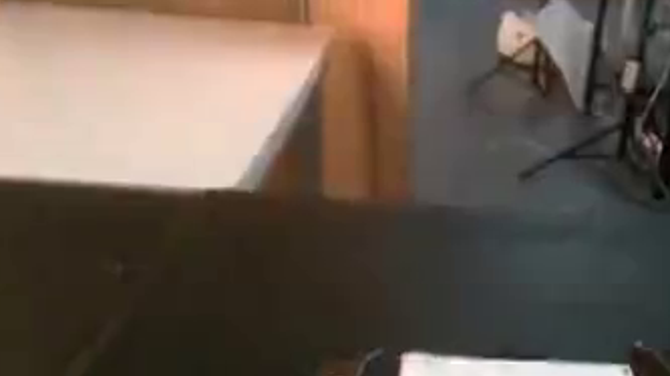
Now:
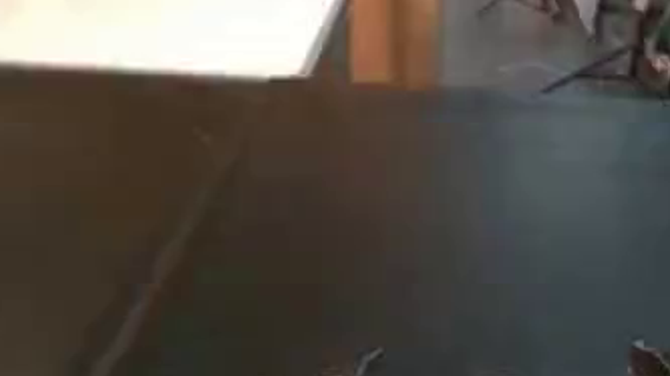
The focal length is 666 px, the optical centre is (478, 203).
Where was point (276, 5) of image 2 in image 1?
[233, 99]
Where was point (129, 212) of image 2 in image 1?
[2, 369]
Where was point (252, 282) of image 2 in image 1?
out of view
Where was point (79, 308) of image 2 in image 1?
out of view
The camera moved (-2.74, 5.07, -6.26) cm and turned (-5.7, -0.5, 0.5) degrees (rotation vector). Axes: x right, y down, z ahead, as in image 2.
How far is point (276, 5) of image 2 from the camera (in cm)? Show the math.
In image 1: (233, 99)
Lens distortion: small
Without the rotation = (233, 99) rotated by (5.7, 0.5, -0.5) degrees = (233, 32)
Shift in x = 233 − 276 = -43 px
Pixels from centre = 233 − 478 = -245 px
Depth = (focal length × move right − pixels from centre × move ahead) ÷ shift = (666 × (-2.74) − (-245) × (-6.26)) ÷ (-43) = (-1824.84 − 1533.7) ÷ (-43) = -3358.54 ÷ (-43) = 78.1 cm
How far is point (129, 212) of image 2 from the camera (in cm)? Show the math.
In image 1: (2, 369)
Lens distortion: small
Without the rotation = (2, 369) rotated by (5.7, 0.5, -0.5) degrees = (21, 303)
Shift in x = 21 − 129 = -108 px
Pixels from centre = 21 − 478 = -457 px
Depth = (focal length × move right − pixels from centre × move ahead) ÷ shift = (666 × (-2.74) − (-457) × (-6.26)) ÷ (-108) = (-1824.84 − 2860.82) ÷ (-108) = -4685.66 ÷ (-108) = 43.4 cm
